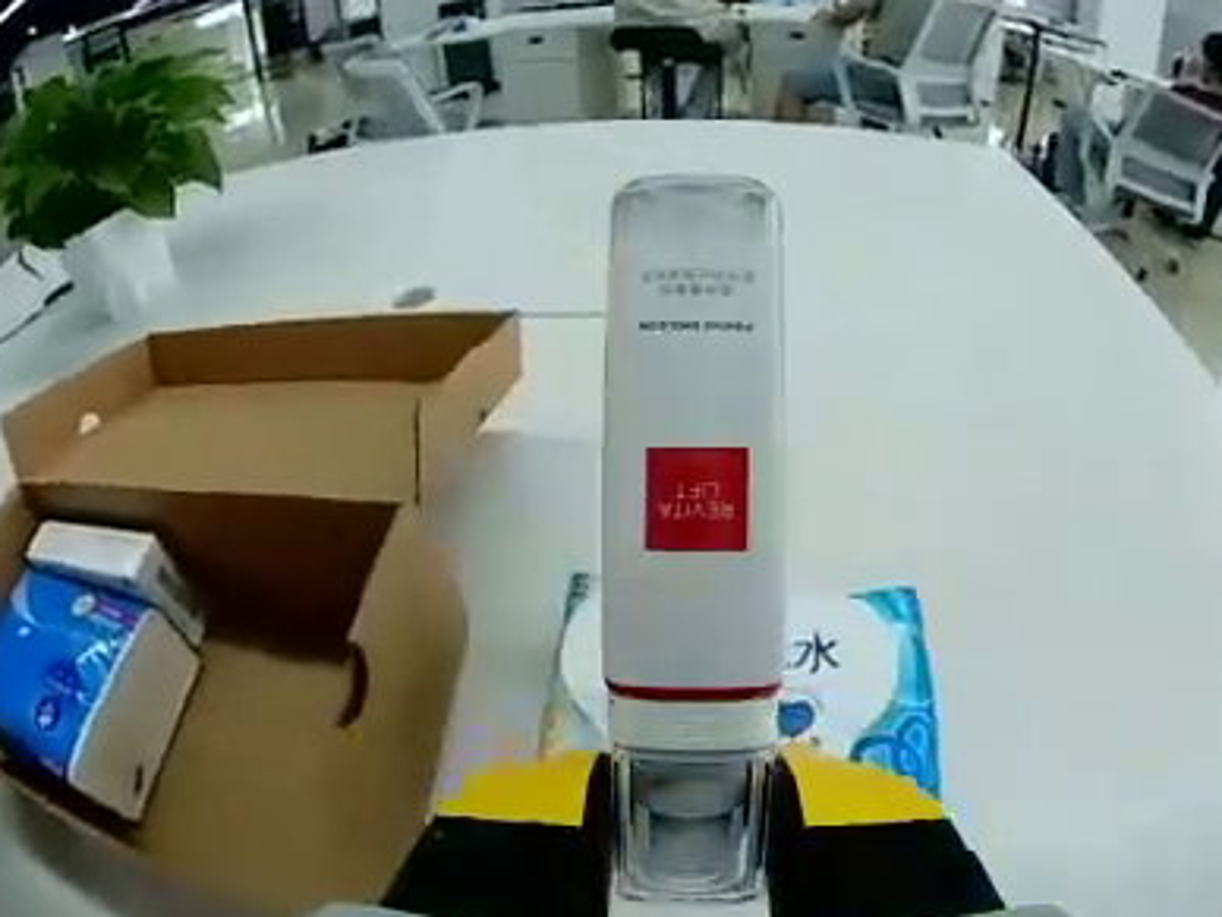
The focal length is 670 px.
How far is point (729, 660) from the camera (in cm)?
9.4
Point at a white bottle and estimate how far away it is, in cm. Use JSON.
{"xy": [694, 587], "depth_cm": 9.4}
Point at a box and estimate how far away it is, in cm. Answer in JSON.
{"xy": [281, 449], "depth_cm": 28.6}
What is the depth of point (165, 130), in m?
0.517
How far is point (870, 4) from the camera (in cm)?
219.3
